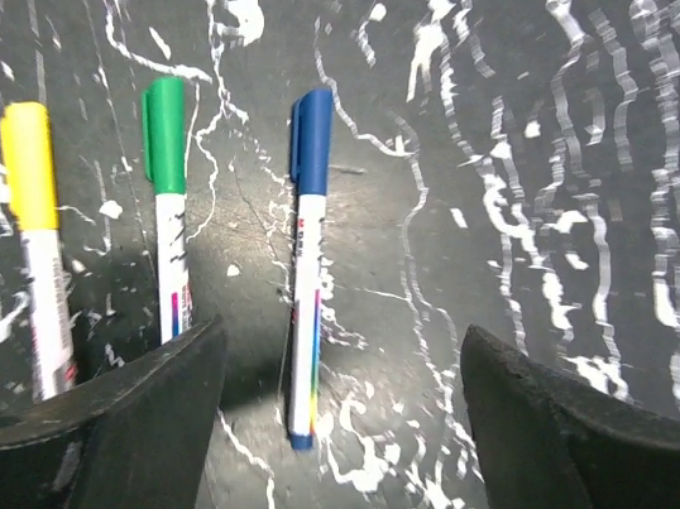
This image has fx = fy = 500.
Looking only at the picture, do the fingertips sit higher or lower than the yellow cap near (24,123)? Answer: The fingertips are lower in the picture.
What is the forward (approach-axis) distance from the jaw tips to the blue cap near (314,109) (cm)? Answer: About 8.5 centimeters.
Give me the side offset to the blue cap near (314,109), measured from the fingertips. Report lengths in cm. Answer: Around 1.1 centimeters to the left.
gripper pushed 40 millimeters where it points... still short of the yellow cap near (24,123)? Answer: yep
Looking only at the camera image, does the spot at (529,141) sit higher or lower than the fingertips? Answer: The spot at (529,141) is higher in the camera image.
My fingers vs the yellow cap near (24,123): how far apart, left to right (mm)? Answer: 104 millimeters to the left, more or less.
